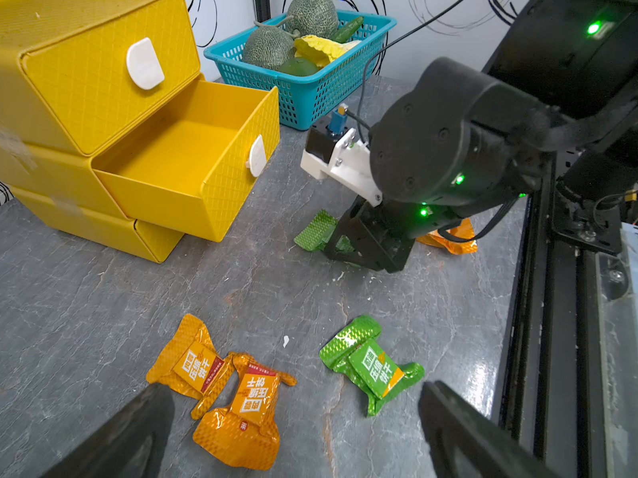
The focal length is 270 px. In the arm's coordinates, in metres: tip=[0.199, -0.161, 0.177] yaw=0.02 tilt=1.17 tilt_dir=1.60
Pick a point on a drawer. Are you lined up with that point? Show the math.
Drawer: at (176, 176)
Spot straight below the gripper: (303, 444)
Offset right in the picture ≈ -0.145 m
Offset up in the picture ≈ 0.242 m
Picture right, in the arm's axes = (cos(yaw), sin(yaw)) = (cos(0.02), sin(0.02)) = (1.000, 0.020)
Picture up, in the arm's axes = (-sin(yaw), cos(yaw)) = (-0.020, 1.000)
Move = offset right × picture right + offset up × picture up = -0.145 × (1.000, 0.020) + 0.242 × (-0.020, 1.000) = (-0.150, 0.239) m
Goal = tip + move = (0.199, -0.161) + (-0.150, 0.239) = (0.049, 0.078) m
Distance to move = √((-0.150)² + 0.239²) = 0.282 m
Lined up (within 0.02 m)? 0.282 ≥ 0.02, so no
